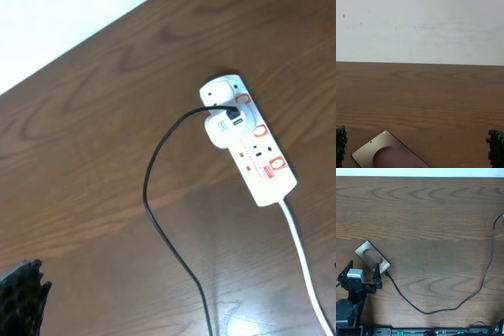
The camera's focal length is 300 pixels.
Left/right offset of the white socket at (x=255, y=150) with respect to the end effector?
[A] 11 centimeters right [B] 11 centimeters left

[A]

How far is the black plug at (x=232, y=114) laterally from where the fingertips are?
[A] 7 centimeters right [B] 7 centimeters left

[A]

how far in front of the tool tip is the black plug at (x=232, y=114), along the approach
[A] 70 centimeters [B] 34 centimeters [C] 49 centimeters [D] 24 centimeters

[B]

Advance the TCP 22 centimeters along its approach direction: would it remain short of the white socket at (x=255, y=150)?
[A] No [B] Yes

[B]

